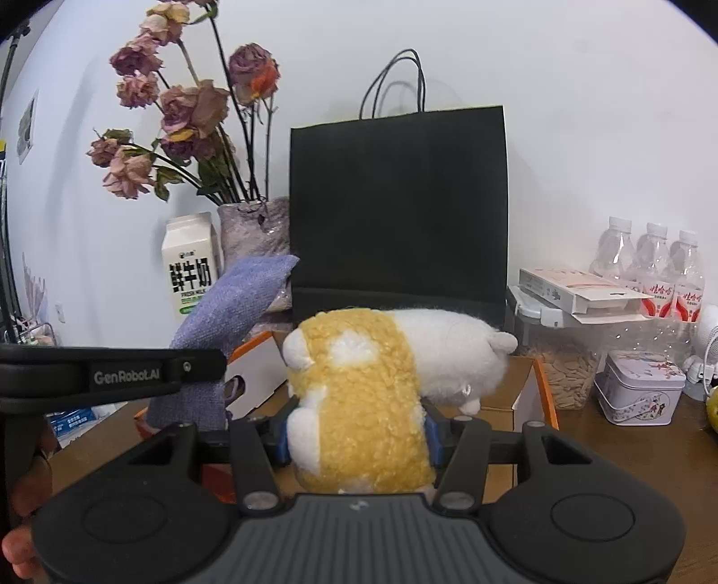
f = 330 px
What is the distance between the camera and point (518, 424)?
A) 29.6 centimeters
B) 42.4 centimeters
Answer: A
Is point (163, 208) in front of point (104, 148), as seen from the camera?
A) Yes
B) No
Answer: B
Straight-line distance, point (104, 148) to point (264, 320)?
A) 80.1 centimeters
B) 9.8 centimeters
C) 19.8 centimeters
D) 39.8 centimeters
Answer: D
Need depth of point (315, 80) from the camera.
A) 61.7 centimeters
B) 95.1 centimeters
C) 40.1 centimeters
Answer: C
